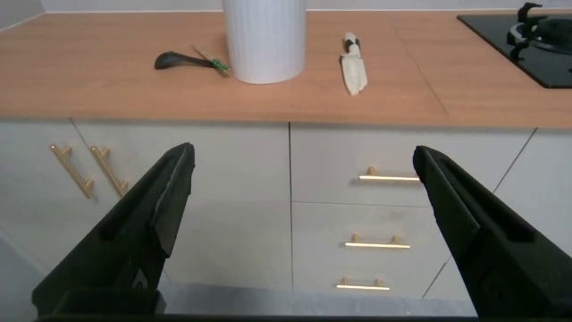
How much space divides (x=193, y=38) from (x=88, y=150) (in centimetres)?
37.2

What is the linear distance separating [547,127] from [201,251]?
80.5 cm

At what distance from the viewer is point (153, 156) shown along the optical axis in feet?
1.867

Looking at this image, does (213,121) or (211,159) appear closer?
(213,121)

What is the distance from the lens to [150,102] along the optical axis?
497mm

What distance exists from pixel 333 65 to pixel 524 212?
0.533 m

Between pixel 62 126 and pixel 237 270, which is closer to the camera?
pixel 62 126

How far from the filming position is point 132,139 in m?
0.542

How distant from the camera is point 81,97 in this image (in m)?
0.513

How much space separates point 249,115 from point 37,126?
0.397 meters

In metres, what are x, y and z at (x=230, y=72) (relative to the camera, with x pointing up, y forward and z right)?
(0.170, 0.578, -0.105)

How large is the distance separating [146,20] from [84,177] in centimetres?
52.3

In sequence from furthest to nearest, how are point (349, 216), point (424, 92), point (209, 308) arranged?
point (209, 308) > point (349, 216) > point (424, 92)

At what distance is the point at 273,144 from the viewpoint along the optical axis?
536 millimetres

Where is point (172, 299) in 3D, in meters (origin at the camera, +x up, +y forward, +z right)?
(-0.496, 1.041, -0.392)

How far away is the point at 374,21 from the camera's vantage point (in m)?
0.839

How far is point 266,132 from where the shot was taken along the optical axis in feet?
1.698

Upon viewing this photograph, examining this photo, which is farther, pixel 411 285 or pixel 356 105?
pixel 411 285

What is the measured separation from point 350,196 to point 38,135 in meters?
0.617

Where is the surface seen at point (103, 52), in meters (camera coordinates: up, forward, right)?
(0.250, 0.684, -0.420)

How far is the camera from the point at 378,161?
554 millimetres

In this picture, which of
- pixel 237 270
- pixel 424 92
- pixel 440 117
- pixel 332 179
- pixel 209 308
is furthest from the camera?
pixel 209 308

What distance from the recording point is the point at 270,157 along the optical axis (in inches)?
22.01
